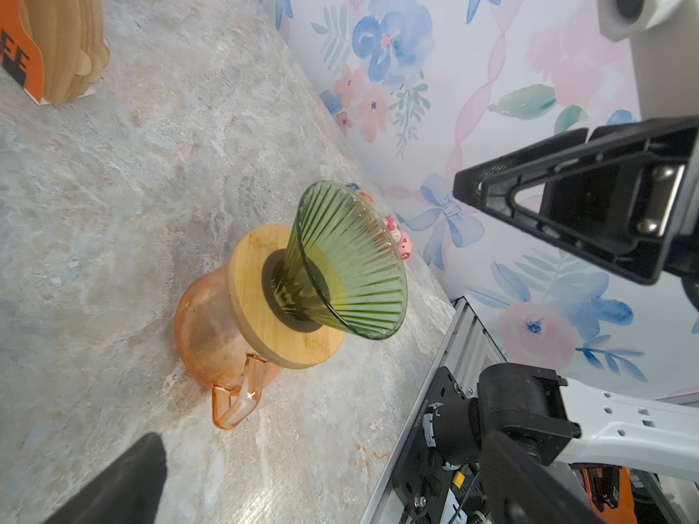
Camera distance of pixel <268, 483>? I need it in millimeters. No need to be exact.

260 mm

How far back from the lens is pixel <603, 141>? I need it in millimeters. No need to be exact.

160 mm

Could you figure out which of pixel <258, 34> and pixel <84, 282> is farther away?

Pixel <258, 34>

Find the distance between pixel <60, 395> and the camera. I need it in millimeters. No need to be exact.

192 mm

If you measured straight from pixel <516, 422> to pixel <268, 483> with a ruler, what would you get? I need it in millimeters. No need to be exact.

226 mm

